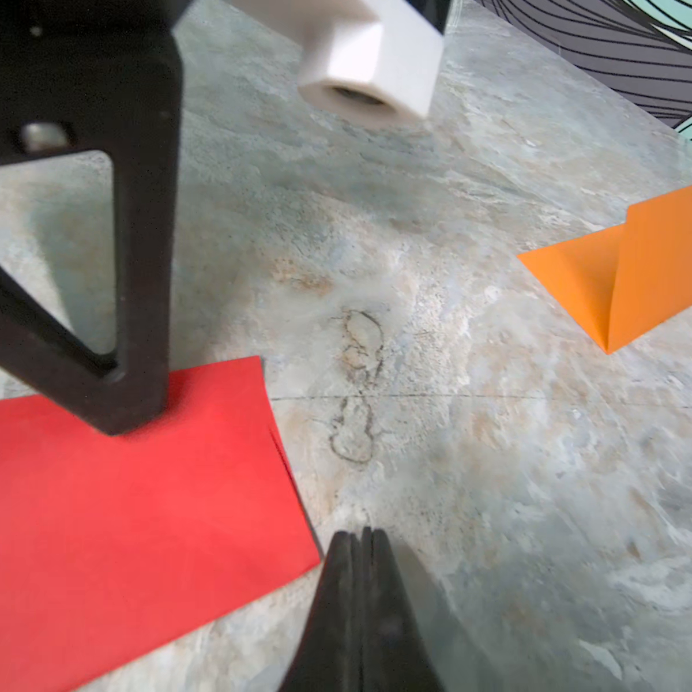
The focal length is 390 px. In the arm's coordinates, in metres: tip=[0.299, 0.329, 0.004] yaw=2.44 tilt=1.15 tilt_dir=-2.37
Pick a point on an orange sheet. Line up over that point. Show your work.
Orange sheet: pixel (651, 269)
Going straight down, the gripper lands at: (351, 567)
Gap right in the picture: about 0.128 m
Gap up in the picture: about 0.112 m
Picture right, in the arm's axes = (cos(yaw), sin(yaw)) = (cos(2.44), sin(2.44)) = (-0.764, 0.645)
Picture up, in the arm's axes = (-sin(yaw), cos(yaw)) = (-0.645, -0.764)
Move = gap right * picture right + gap up * picture up = 0.128 * (-0.764, 0.645) + 0.112 * (-0.645, -0.764) = (-0.170, -0.003) m
Goal = tip + move = (0.299, 0.329) + (-0.170, -0.003) = (0.129, 0.326) m
Length of the move = sqrt((-0.170)^2 + (-0.003)^2) = 0.170 m
Lined up before moving (within 0.02 m)? 0.170 >= 0.02, so no
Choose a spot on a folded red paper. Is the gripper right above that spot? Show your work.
Folded red paper: pixel (17, 527)
Going straight down, the gripper lands at: (351, 567)
Gap right in the picture: about -0.078 m
Gap up in the picture: about 0.004 m
Picture right, in the arm's axes = (cos(yaw), sin(yaw)) = (cos(2.44), sin(2.44)) = (-0.764, 0.645)
Picture up, in the arm's axes = (-sin(yaw), cos(yaw)) = (-0.645, -0.764)
Move = gap right * picture right + gap up * picture up = -0.078 * (-0.764, 0.645) + 0.004 * (-0.645, -0.764) = (0.057, -0.053) m
Goal = tip + move = (0.299, 0.329) + (0.057, -0.053) = (0.356, 0.276) m
Length of the move = sqrt(0.057^2 + (-0.053)^2) = 0.078 m
Lined up (within 0.02 m)? 0.078 >= 0.02, so no
